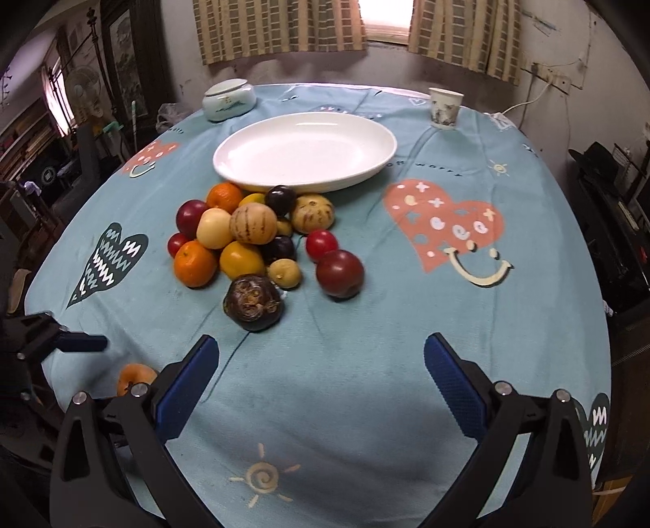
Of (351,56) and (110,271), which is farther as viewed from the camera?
(351,56)

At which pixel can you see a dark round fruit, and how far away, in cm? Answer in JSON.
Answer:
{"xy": [252, 303], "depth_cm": 18.5}

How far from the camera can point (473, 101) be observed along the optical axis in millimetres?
770

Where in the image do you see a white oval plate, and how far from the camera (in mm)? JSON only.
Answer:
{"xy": [305, 150], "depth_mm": 346}

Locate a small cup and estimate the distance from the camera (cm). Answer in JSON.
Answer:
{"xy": [446, 108], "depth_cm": 36.7}

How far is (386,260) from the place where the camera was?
0.756 feet

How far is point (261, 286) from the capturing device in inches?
7.45

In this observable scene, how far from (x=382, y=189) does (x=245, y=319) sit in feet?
0.704

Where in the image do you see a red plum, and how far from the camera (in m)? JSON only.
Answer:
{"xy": [339, 274], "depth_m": 0.189}

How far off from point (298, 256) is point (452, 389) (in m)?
0.185

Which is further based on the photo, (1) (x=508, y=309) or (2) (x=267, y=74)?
(2) (x=267, y=74)

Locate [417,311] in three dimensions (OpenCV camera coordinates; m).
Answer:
(0.081, 0.039, 0.197)

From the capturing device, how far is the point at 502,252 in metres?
0.223

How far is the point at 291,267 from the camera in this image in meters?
0.208

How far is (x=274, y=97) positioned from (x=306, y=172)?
41.8 centimetres

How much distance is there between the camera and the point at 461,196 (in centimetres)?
27.4

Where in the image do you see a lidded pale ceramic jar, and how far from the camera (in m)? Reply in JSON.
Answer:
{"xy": [230, 100], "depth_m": 0.446}

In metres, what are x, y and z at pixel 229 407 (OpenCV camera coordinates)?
(-0.069, 0.106, 0.156)

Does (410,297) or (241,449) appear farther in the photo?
(410,297)

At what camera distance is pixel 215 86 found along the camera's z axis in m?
0.453

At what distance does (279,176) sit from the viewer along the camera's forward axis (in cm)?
30.8
